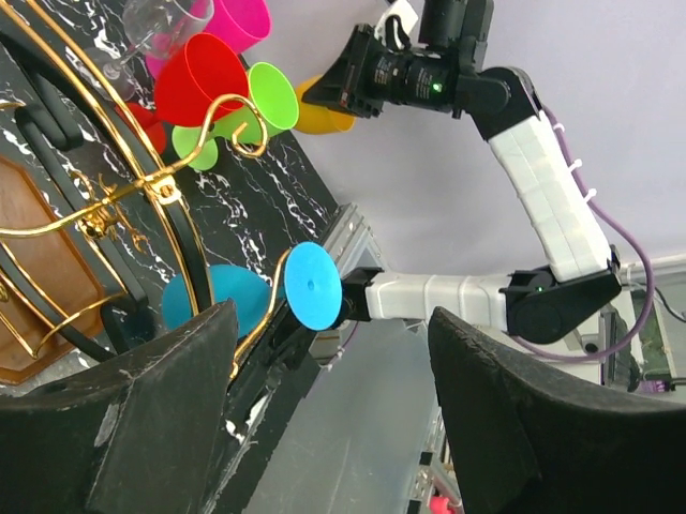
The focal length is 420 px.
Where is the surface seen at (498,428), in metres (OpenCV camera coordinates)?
(0.032, 0.033, 0.081)

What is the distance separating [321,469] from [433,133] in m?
0.59

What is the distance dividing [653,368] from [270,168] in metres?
2.95

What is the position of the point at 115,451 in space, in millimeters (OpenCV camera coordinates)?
(-36, 31, 68)

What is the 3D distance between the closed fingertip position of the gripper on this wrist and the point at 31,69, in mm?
197

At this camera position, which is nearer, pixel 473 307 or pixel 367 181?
pixel 473 307

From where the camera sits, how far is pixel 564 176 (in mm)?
440

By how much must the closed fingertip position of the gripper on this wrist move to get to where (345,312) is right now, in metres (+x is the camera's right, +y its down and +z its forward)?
(0.017, 0.059, 0.475)

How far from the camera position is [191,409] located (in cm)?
10.2

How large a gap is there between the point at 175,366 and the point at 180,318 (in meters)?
0.33

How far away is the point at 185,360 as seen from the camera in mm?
98

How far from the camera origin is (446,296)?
552 mm

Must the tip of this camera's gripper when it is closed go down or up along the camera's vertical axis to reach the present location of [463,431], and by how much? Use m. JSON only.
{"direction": "down", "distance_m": 0.024}

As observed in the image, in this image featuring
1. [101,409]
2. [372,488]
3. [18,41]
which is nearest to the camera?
[101,409]

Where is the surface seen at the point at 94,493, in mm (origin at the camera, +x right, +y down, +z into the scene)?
(-38, 37, 66)

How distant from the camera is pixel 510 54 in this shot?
23.70 inches

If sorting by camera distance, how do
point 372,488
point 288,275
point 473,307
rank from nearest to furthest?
point 288,275, point 473,307, point 372,488

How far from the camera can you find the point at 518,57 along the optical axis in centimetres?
60.2

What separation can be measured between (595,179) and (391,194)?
35.1cm

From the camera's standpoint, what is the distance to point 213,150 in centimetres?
62.4

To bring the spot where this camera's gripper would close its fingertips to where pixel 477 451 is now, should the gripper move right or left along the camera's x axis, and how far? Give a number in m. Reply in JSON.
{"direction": "right", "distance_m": 0.034}

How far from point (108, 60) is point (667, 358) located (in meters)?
3.29

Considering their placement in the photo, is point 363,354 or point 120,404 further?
point 363,354

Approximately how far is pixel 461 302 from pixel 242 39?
422 mm

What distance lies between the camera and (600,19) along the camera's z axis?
1.769ft

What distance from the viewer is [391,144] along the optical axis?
765mm
